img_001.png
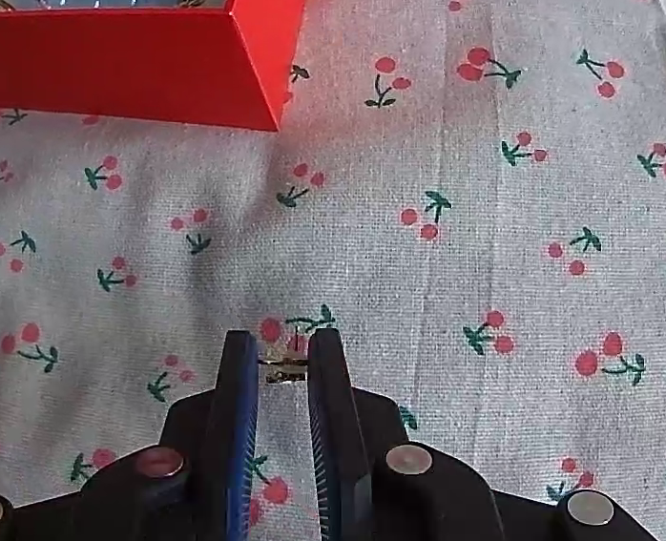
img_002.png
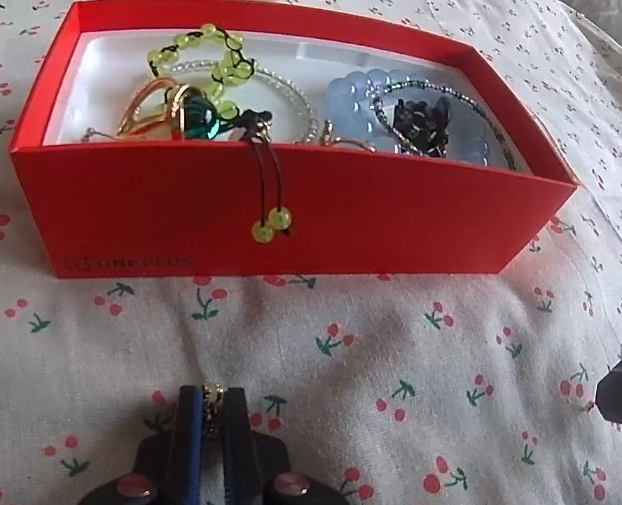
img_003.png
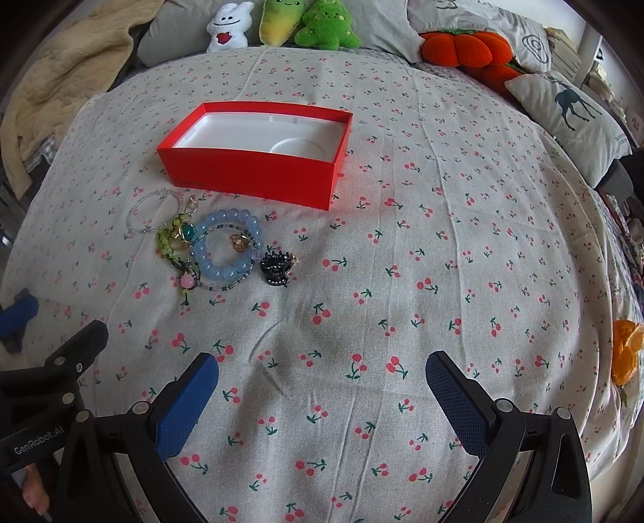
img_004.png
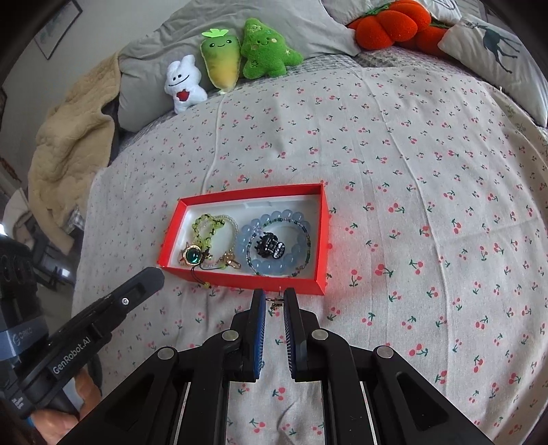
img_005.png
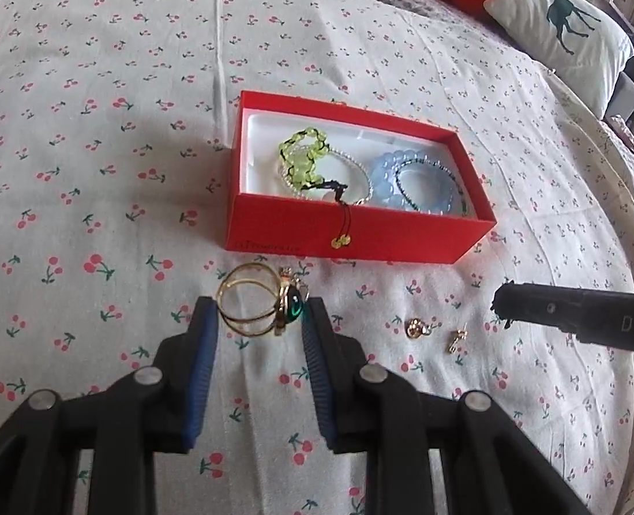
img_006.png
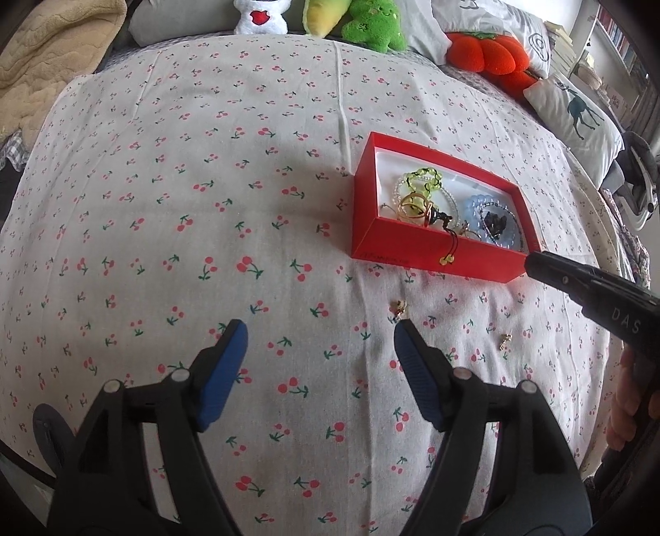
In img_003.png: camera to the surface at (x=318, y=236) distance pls Roughly 20.1 cm from the viewpoint.
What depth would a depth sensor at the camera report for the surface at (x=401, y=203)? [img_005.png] Close to 22.5 cm.
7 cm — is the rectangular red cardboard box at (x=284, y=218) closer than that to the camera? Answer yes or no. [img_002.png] No.
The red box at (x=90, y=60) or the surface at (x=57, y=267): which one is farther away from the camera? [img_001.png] It would be the surface at (x=57, y=267).
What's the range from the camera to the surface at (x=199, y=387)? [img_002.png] It's about 10.9 cm away.
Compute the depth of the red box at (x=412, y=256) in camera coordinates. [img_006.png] It's roughly 18.4 cm from the lens.
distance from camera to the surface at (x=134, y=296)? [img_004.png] The camera is 12.2 cm from the surface at (x=134, y=296).
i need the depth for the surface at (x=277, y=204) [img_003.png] Looks like 21.6 cm.
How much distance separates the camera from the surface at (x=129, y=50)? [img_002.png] It's about 13.9 cm away.
